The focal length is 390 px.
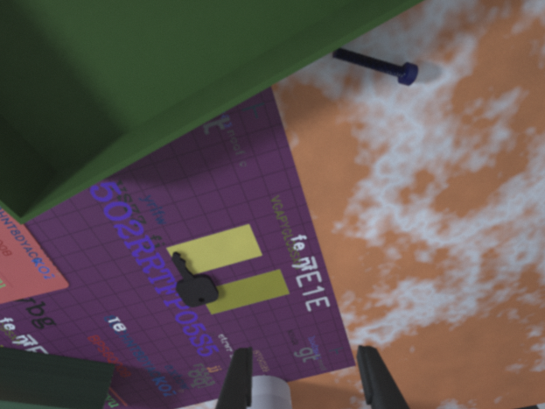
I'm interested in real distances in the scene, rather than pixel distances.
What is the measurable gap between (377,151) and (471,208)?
0.071 metres

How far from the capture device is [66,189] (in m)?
0.155

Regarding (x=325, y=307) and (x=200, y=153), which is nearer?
(x=200, y=153)

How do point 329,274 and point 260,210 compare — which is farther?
point 329,274

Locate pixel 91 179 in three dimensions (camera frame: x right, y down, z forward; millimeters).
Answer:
(-69, -10, 150)

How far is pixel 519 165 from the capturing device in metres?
0.210

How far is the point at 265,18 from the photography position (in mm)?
158

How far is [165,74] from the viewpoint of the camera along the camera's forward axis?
168 mm

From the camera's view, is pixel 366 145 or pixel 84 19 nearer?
pixel 84 19

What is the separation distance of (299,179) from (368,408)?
23.7cm

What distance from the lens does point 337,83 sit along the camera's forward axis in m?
0.179

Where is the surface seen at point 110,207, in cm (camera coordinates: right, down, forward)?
(-8.5, 0.1, 20.6)

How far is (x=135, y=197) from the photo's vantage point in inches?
8.01

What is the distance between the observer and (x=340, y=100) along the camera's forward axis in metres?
0.183

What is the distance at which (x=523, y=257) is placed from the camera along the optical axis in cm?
24.8

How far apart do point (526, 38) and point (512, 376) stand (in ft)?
0.899

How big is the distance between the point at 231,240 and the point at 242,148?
58 millimetres
